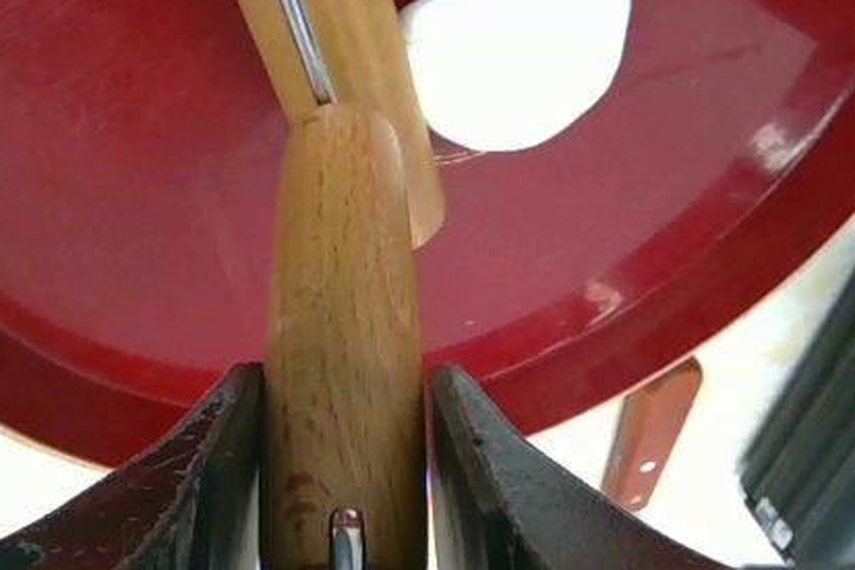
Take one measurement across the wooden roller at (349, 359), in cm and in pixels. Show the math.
True size ≈ 2.4 cm
Opposite edges: (266, 359), (421, 359)
Size in the image = 421 − 266 = 155 px
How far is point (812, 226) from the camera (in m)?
0.29
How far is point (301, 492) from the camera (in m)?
0.12
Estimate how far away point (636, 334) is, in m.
0.32
